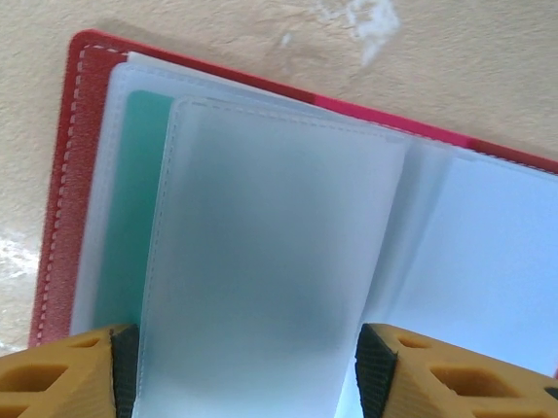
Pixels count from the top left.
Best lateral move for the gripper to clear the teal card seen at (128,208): right.
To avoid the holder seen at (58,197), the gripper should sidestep right.
